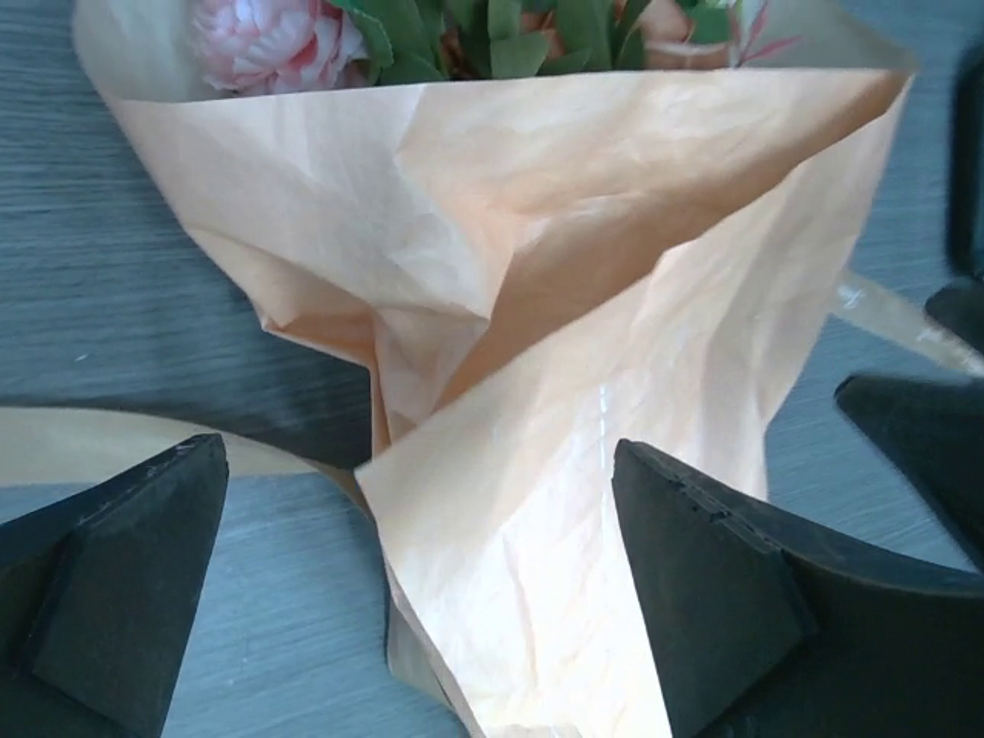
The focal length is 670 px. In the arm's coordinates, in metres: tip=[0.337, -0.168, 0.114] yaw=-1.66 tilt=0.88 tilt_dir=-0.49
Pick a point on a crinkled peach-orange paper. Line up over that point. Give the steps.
Crinkled peach-orange paper: pixel (557, 245)
Going straight down, the gripper lands at: (300, 400)
Offset right in the image: about 0.054 m
Offset up in the image: about 0.051 m
Image right, in the arm's axes = (cos(yaw), sin(yaw)) = (cos(-1.66), sin(-1.66)) = (-0.089, -0.996)
Image up, in the arm's axes = (-sin(yaw), cos(yaw)) = (0.996, -0.089)
Move = offset right * image right + offset up * image up = 0.054 * (-0.089, -0.996) + 0.051 * (0.996, -0.089) = (0.046, -0.058) m
New position = tip + move = (0.337, -0.168) + (0.046, -0.058) = (0.383, -0.226) m
Length of the move = sqrt(0.046^2 + (-0.058)^2) = 0.074 m
Lined up before moving (within 0.02 m)? 0.074 >= 0.02, so no
